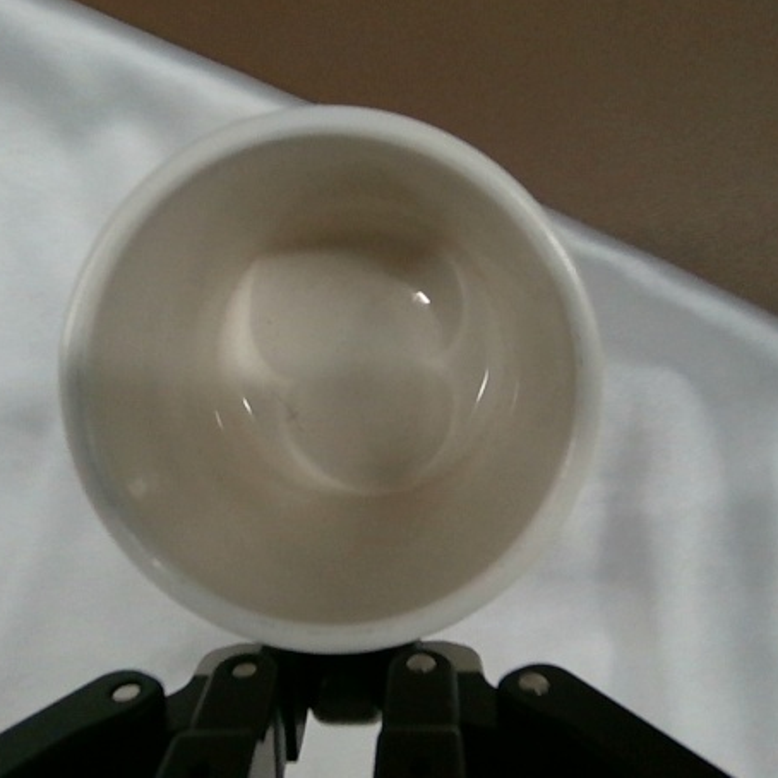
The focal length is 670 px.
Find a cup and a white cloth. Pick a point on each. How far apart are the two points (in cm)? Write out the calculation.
Cup: at (333, 362), depth ≈ 17.8 cm
White cloth: at (737, 580), depth ≈ 22.6 cm
Gap across the image ≈ 15.4 cm
Depth gap = 22.6 - 17.8 = 4.8 cm
Distance = √(gap across the image² + depth gap²) = √(15.4² + 4.8²) = 16.1 cm
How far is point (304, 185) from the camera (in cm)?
14.3
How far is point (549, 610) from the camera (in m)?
0.23
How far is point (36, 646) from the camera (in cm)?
23.1
